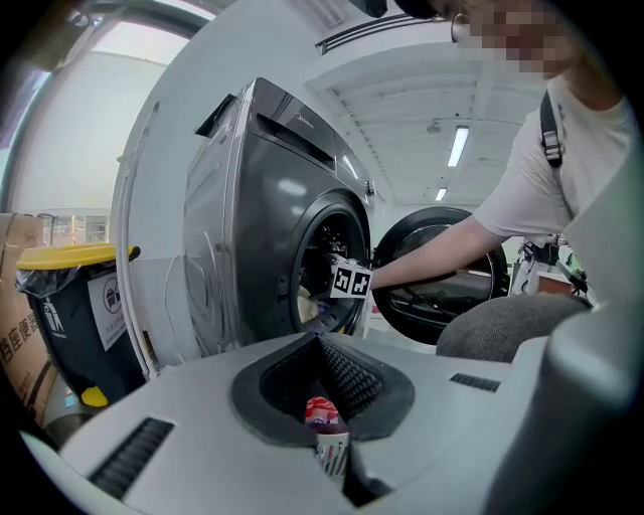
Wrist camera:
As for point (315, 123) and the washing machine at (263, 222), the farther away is point (315, 123).
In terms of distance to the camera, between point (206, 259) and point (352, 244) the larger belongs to point (352, 244).
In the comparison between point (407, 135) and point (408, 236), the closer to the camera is point (408, 236).
